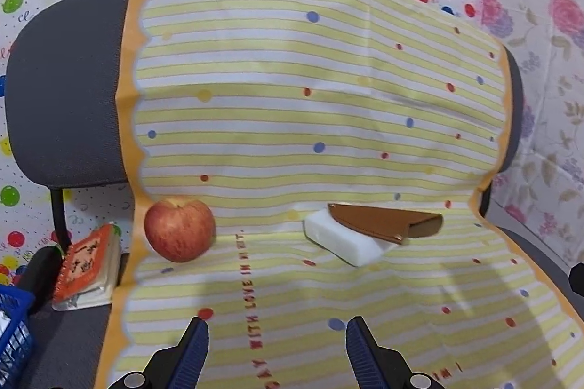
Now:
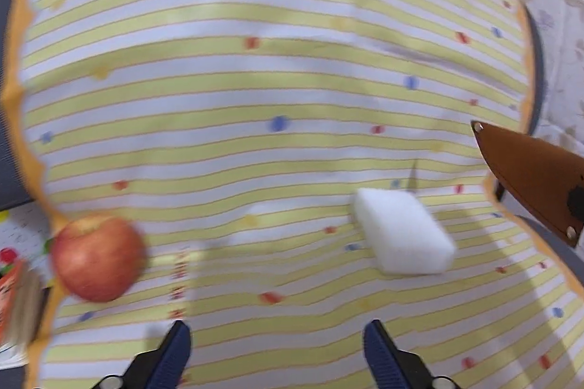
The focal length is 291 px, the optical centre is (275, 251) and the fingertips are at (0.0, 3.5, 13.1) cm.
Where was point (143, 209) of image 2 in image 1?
[217, 197]
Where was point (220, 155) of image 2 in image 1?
[278, 165]
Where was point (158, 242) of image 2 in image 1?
[223, 224]
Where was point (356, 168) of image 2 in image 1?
[368, 182]
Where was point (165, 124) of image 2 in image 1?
[244, 139]
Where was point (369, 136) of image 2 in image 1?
[378, 160]
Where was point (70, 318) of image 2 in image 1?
[152, 271]
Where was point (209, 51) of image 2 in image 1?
[280, 94]
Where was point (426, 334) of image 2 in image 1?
[426, 308]
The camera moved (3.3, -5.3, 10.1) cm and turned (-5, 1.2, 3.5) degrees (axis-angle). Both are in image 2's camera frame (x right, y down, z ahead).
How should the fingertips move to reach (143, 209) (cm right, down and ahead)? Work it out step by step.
Same point in image 1: (217, 197)
Lens distortion: too large to triangulate
Depth by eye ≈ 23.1 cm
Right of the camera ≈ -11.4 cm
Down from the camera ≈ -3.7 cm
Offset = (right, down, depth) - fingertips = (-11.4, -3.7, 23.1) - (0.0, 3.5, 13.1) = (-11.4, -7.2, 10.0) cm
Between the fingers? no
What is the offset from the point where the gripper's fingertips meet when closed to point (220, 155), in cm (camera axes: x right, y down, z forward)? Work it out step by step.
Same point in image 1: (278, 165)
Lens distortion: small
With the camera's turn undone = (278, 165) rotated by (5, -1.2, -3.5) degrees = (266, 137)
Parallax in x = 266 - 220 = 46 px
Pixels from centre = 266 - 275 = -9 px
Depth = (focal length × move right - pixels from centre × move ahead) / parallax = (291 × 3.3 - (-9) × 10.1) / 46 = (960.3 - (-90.9)) / 46 = 1051.2 / 46 = 22.9 cm
Right of the camera ≈ -4.5 cm
Down from the camera ≈ -7.9 cm
Offset = (right, down, depth) - fingertips = (-4.5, -7.9, 22.9) - (0.0, 3.5, 13.1) = (-4.5, -11.4, 9.8) cm
Between the fingers? no
